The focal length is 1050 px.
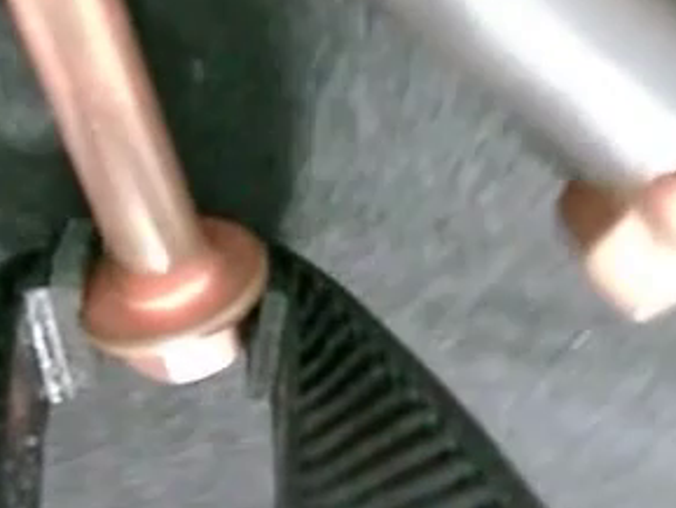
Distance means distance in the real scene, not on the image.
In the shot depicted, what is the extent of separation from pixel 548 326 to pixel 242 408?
0.138 ft

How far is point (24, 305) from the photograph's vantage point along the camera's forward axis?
108 mm

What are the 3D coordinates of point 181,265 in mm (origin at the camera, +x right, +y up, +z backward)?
(-16, -1, -108)

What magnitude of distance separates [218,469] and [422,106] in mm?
68

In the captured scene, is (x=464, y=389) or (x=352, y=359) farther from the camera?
(x=464, y=389)

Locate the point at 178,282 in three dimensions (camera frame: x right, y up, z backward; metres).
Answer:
(-0.016, -0.003, -0.108)

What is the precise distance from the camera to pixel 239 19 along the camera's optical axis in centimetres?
10.3

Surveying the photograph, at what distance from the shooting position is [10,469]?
0.305 ft

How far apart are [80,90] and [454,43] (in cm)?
3.4

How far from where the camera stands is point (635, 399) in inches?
5.57

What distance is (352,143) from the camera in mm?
113

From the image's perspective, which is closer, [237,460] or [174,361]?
[174,361]

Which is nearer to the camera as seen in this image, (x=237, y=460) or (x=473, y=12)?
(x=473, y=12)

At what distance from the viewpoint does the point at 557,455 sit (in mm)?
149

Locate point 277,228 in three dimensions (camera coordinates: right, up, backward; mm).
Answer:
(-7, 3, -123)

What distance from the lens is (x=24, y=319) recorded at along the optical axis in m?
0.107

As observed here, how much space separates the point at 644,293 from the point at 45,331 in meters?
0.064

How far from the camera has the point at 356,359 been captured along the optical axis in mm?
104

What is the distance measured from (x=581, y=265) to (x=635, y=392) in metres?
0.023

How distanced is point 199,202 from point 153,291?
1.6cm

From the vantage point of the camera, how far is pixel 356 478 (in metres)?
0.093
